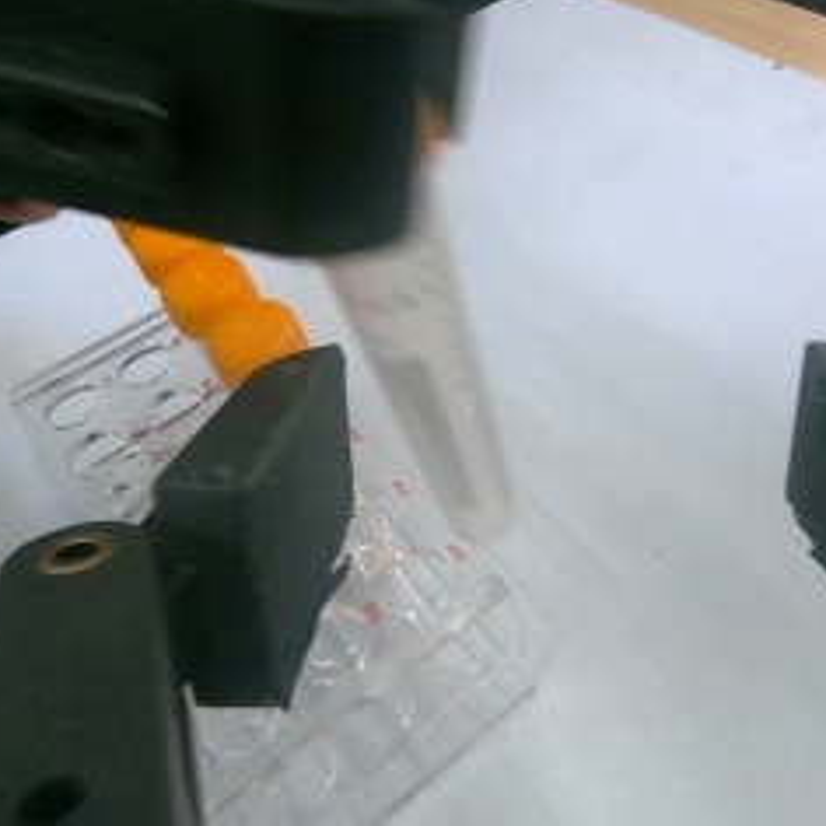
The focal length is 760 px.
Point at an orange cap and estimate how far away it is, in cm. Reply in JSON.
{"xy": [257, 334], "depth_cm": 16.5}
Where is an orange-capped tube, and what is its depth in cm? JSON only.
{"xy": [155, 257], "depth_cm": 17.0}
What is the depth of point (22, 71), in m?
0.057
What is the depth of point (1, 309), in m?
0.371
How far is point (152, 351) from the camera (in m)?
0.243
